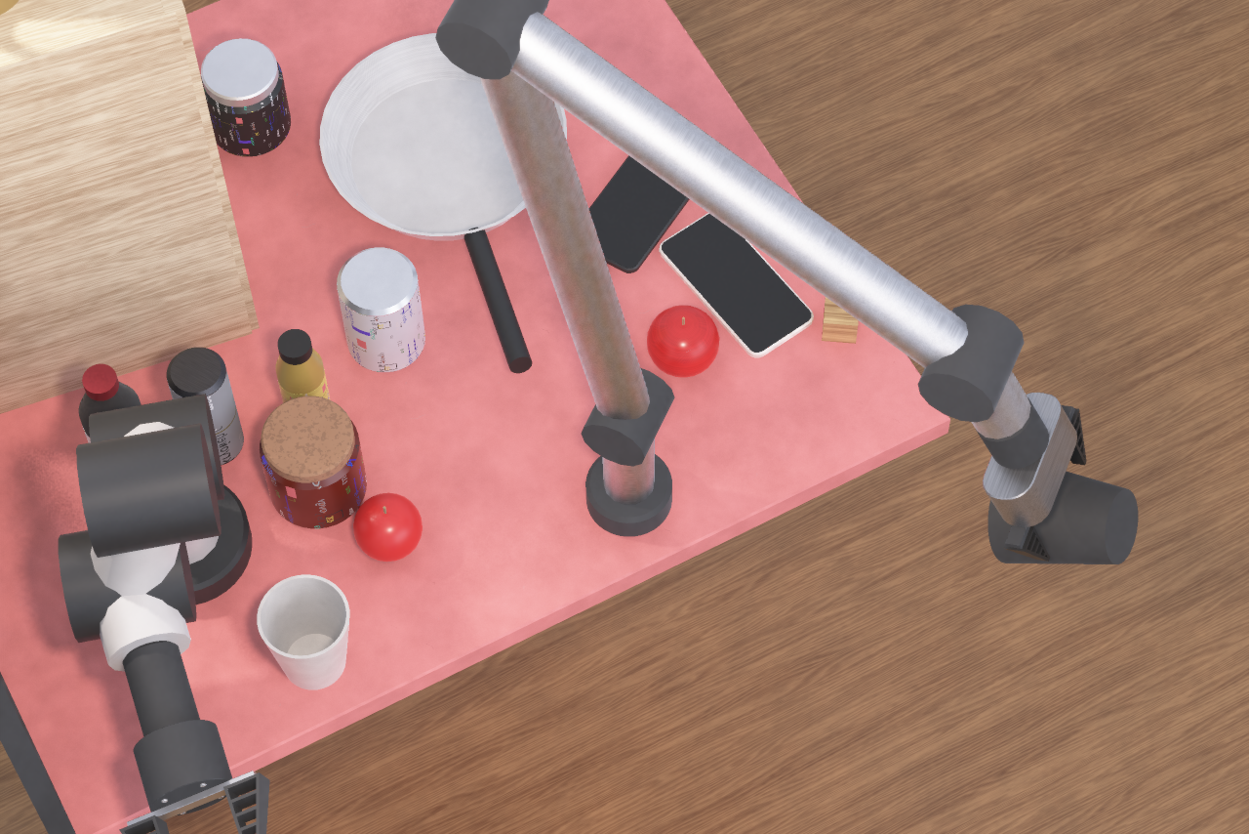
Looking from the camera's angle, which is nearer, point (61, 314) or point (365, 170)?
point (61, 314)

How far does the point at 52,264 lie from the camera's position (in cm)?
247.3

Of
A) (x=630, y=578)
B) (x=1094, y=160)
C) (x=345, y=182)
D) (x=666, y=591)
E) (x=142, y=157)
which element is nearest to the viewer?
(x=142, y=157)

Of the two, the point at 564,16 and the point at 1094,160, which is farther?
the point at 1094,160

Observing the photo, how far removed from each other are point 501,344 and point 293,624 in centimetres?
32.5

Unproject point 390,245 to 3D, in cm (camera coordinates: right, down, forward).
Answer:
(-22.6, -16.5, 273.0)

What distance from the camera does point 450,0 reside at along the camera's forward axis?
9.429 feet

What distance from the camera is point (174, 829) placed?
11.273 feet

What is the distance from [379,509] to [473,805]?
1.003m

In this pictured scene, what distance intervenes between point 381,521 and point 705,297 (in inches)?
15.60

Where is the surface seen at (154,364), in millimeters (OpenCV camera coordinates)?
(-443, -49, 2667)

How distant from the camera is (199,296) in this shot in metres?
2.598

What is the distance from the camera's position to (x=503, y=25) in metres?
1.998

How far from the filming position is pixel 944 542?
3618 mm

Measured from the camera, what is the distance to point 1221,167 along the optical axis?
12.786ft

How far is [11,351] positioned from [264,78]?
368mm

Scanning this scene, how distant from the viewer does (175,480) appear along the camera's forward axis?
2229 mm
